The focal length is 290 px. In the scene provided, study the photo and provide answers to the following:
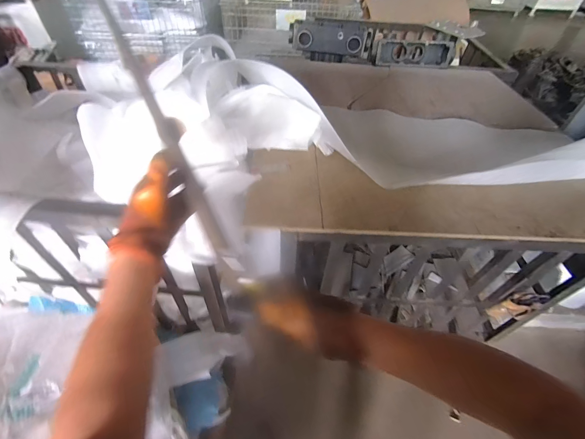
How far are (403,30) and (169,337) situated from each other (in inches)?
105.10

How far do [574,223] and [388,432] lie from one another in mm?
960

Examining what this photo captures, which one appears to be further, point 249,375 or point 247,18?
point 247,18

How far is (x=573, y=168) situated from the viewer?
3.079 ft

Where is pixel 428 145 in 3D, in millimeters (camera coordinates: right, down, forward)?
(529, -290, 1115)

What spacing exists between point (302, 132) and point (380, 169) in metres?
0.36

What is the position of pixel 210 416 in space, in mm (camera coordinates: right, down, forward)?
(-285, 687, 996)

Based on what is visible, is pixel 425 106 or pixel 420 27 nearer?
pixel 425 106

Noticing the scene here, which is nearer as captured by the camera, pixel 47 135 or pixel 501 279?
pixel 47 135

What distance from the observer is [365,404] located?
114.4cm

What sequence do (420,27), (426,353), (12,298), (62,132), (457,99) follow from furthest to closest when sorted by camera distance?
(420,27), (457,99), (62,132), (12,298), (426,353)

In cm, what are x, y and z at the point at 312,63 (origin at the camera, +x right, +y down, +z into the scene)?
(9.4, -72.5, 133.0)

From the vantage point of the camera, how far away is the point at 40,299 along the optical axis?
40.47 inches

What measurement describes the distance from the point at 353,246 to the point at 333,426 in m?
0.81

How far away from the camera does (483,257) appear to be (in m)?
1.69

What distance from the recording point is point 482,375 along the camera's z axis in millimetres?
267

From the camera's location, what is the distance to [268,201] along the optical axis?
0.76 m

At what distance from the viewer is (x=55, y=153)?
1114 mm

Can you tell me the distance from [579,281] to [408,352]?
1.07 meters

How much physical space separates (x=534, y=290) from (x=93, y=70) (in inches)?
86.83

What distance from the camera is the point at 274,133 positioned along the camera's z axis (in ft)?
2.50

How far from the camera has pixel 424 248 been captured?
1589 mm

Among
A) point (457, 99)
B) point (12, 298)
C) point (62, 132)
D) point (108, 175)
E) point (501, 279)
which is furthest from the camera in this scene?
point (501, 279)
